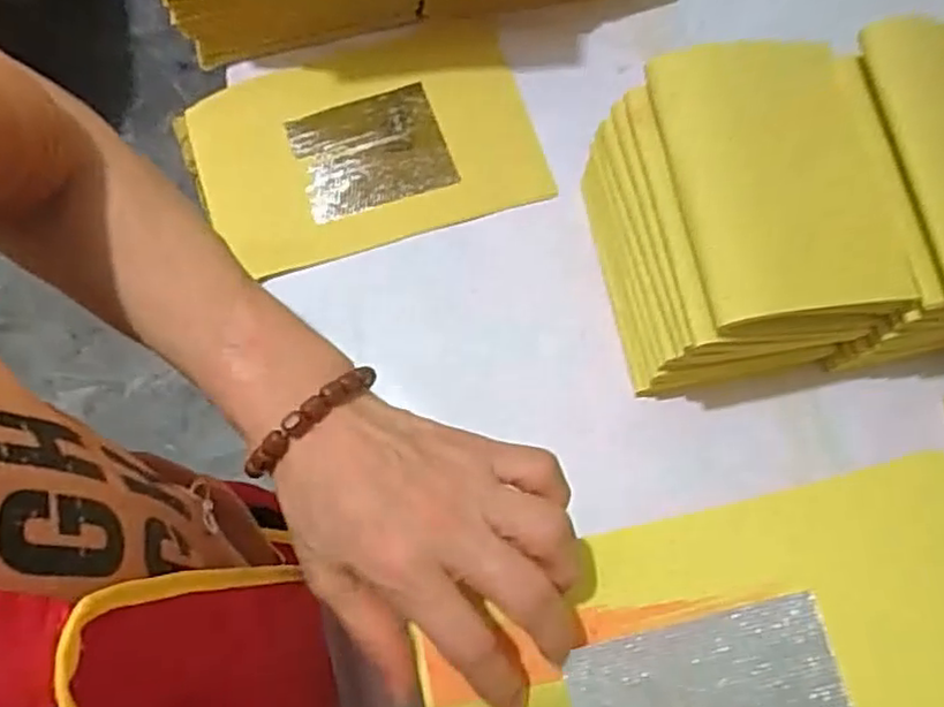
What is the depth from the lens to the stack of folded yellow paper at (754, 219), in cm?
43.3
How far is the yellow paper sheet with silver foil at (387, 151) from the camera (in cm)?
52.4
